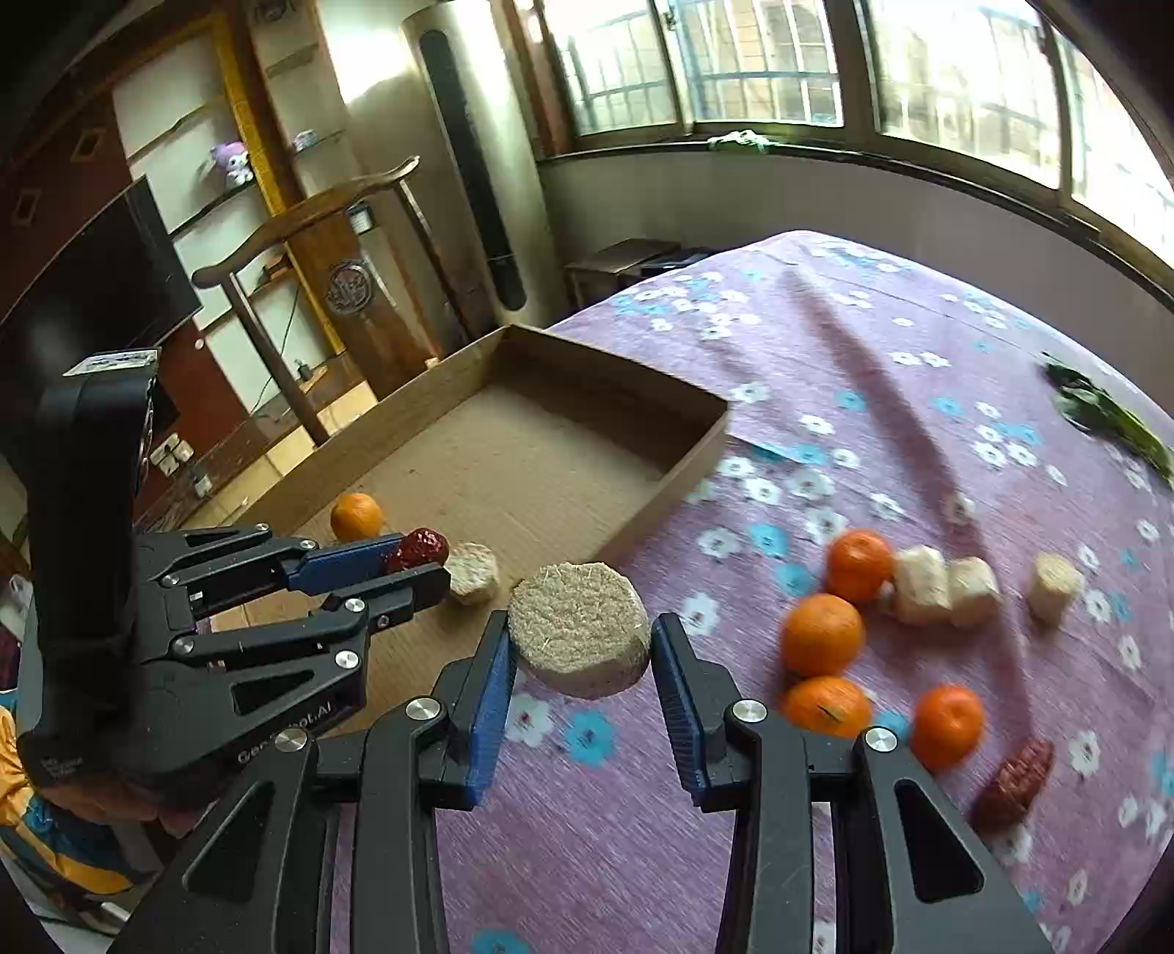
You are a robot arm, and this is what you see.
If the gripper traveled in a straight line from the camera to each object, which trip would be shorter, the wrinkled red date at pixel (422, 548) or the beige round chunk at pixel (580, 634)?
the beige round chunk
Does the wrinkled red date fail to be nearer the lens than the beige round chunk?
yes
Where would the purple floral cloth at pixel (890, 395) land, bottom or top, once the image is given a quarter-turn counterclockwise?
top
